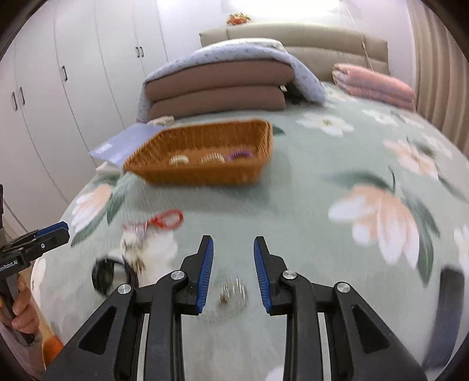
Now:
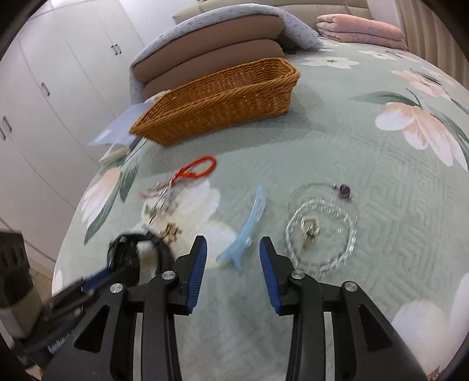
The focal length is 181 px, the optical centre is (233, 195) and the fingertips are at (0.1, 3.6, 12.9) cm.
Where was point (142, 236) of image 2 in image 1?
[119, 262]
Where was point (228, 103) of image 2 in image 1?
[205, 172]
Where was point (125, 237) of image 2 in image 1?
[107, 260]
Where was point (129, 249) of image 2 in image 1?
[109, 268]
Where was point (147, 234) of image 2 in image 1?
[123, 261]
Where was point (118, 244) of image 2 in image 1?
[103, 263]
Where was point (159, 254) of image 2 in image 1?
[129, 280]
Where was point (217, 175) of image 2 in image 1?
[180, 231]
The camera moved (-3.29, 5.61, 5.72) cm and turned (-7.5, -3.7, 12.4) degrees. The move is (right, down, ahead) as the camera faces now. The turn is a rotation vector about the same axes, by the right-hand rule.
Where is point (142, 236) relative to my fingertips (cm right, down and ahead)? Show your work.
Same point in image 1: (119, 262)
Lens distortion: too large to triangulate
Depth ≈ 14.9 cm
Right of the camera ≈ -8.4 cm
Down from the camera ≈ 3.8 cm
From the fingertips = (right, down, depth) - fingertips = (-8.4, 3.8, 14.9) - (0.1, 3.6, 12.9) = (-8.5, 0.2, 2.0) cm
Between the fingers? no
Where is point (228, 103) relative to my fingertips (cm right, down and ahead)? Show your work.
Same point in image 1: (205, 172)
Lens distortion: too large to triangulate
Depth ≈ 21.5 cm
Right of the camera ≈ -0.6 cm
Down from the camera ≈ -12.1 cm
From the fingertips = (right, down, depth) - fingertips = (-0.6, -12.1, 21.5) - (0.1, 3.6, 12.9) = (-0.7, -15.7, 8.6) cm
Between the fingers? no
